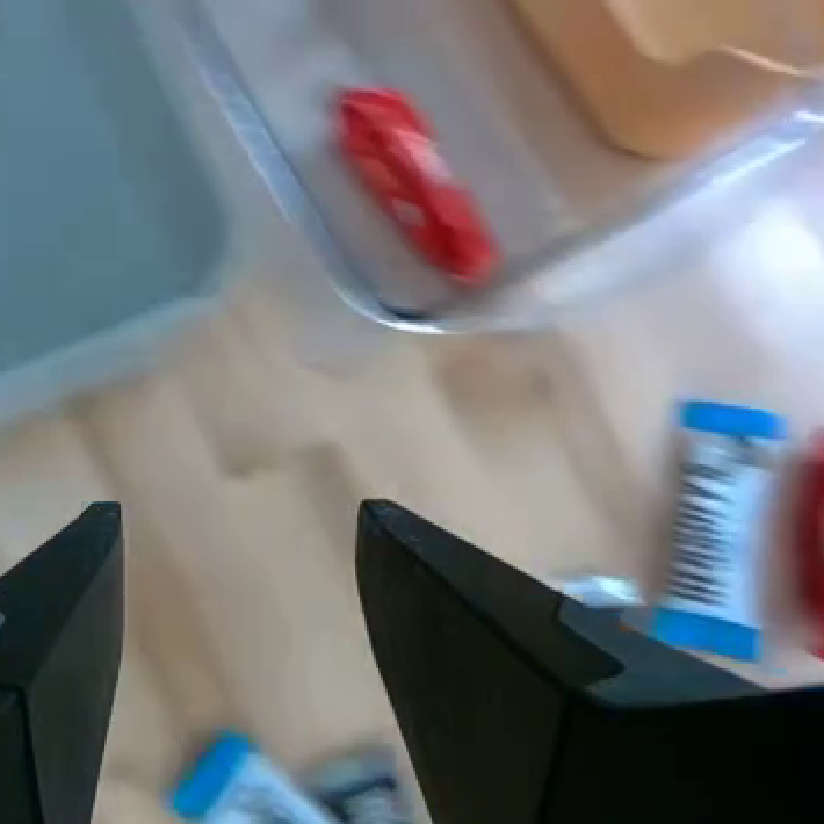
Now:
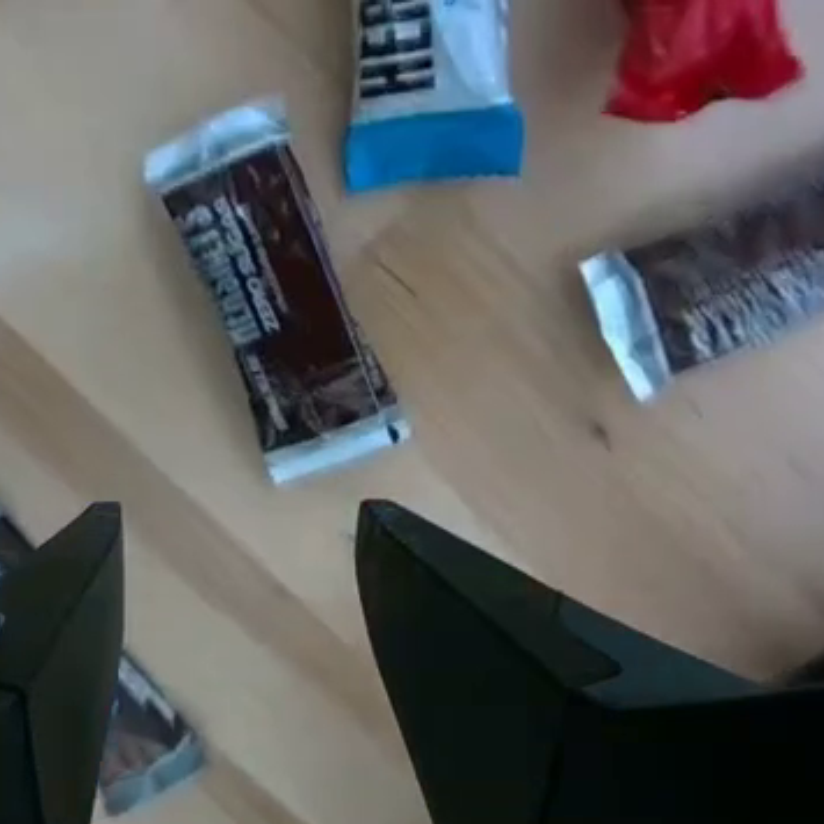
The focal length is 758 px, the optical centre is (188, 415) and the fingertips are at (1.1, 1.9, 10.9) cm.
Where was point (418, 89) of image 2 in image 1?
[710, 604]
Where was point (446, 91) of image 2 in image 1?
[723, 609]
